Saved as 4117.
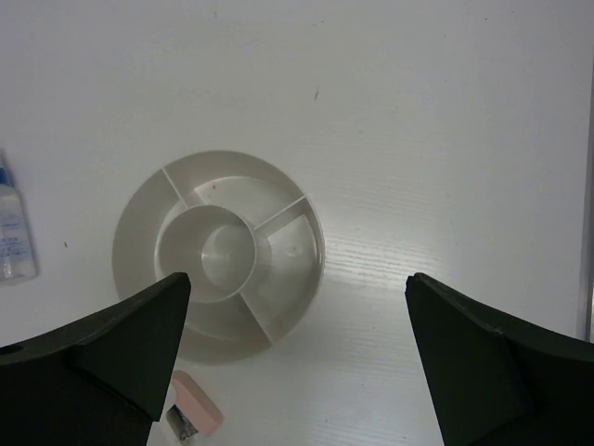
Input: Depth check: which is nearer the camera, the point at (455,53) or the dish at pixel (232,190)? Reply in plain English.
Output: The dish at pixel (232,190).
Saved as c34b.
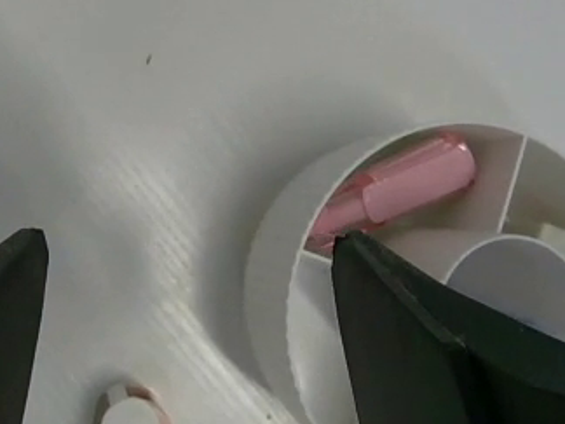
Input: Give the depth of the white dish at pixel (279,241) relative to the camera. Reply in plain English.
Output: About 10.7 inches.
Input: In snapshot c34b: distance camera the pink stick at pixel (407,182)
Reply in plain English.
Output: About 11.4 inches from the camera.
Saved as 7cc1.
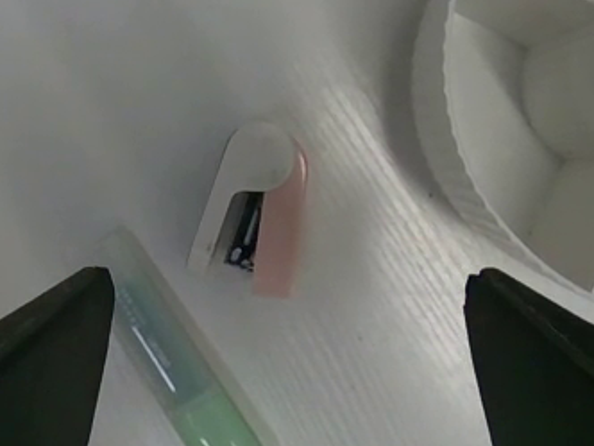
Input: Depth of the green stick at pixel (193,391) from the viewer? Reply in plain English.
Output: Looks like 11.5 inches.
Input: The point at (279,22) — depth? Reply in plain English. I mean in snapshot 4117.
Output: The depth is 14.5 inches.
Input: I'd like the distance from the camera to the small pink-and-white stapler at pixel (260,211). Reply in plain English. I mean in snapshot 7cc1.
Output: I'd say 10.6 inches.
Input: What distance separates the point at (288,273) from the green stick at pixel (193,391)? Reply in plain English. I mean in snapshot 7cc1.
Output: I'd say 2.6 inches.
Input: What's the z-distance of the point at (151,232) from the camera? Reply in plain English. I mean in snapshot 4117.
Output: Around 11.0 inches.
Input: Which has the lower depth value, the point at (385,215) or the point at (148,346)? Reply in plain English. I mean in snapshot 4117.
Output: The point at (148,346) sits closer.
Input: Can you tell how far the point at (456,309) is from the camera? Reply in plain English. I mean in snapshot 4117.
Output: It's about 4.0 inches away.
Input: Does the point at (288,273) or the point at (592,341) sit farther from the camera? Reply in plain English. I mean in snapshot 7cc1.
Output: My answer is the point at (288,273).
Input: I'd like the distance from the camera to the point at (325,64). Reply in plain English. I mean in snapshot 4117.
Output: Close to 14.3 inches.
